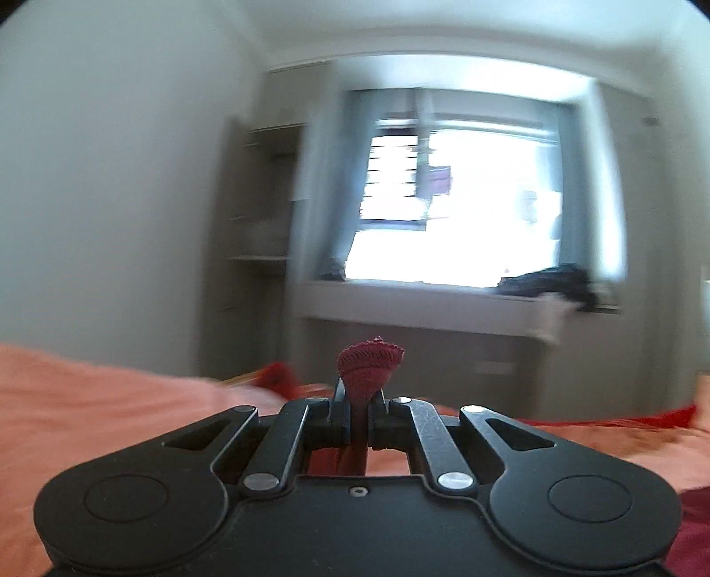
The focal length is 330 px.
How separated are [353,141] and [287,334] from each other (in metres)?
1.54

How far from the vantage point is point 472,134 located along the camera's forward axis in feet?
7.85

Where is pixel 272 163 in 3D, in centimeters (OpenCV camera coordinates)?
(-67.1, -110.0, 232.0)

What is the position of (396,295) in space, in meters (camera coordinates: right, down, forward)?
(0.193, -0.069, 1.815)

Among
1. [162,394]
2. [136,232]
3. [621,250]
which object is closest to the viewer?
[162,394]

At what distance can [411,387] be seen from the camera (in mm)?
2305

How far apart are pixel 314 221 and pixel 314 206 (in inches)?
3.60

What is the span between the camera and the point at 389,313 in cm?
182.7

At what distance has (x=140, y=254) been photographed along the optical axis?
132.2 cm

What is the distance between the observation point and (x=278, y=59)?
6.456 ft

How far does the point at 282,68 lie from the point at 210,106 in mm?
779

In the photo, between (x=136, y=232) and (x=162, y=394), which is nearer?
(x=162, y=394)

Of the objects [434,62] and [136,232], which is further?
[434,62]

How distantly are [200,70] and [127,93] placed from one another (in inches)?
22.84

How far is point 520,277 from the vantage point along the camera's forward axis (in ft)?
5.86

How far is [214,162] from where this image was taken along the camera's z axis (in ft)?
5.64

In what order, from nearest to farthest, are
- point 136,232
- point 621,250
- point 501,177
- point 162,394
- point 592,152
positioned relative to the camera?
point 162,394, point 136,232, point 621,250, point 592,152, point 501,177

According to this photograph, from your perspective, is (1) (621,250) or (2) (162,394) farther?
(1) (621,250)

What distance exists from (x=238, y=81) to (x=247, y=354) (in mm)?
1898

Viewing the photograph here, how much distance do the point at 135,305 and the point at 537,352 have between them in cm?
217.4

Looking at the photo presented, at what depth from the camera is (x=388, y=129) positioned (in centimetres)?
240.8

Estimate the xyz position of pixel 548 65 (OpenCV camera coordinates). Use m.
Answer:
(1.274, -1.639, 1.538)

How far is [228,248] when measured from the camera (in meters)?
1.96
